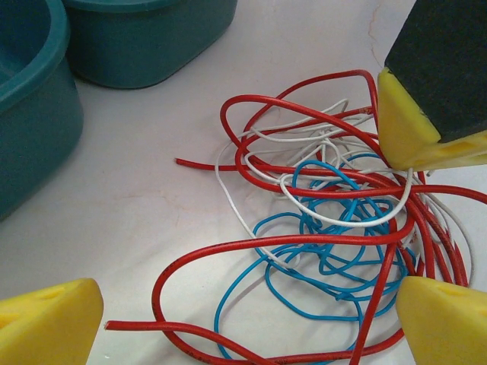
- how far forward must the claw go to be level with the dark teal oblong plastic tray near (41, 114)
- 4.7cm from the fingertips.
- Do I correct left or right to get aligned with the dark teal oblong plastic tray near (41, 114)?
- I'd say left.
